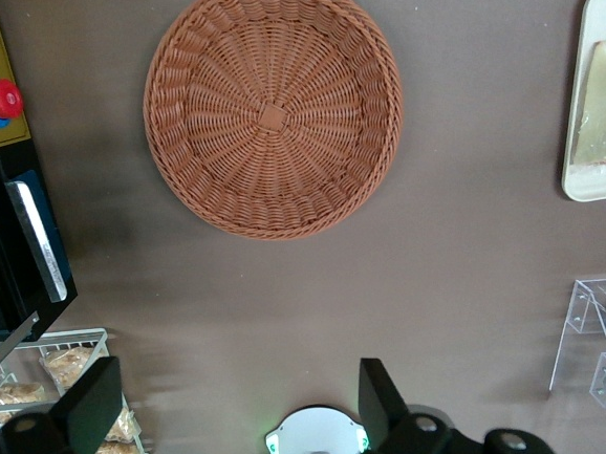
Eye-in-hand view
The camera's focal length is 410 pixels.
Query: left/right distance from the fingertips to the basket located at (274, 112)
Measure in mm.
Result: 15 mm to the right
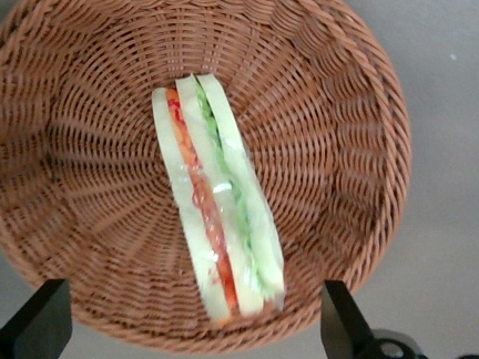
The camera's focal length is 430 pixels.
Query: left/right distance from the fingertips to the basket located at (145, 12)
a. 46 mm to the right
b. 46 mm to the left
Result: b
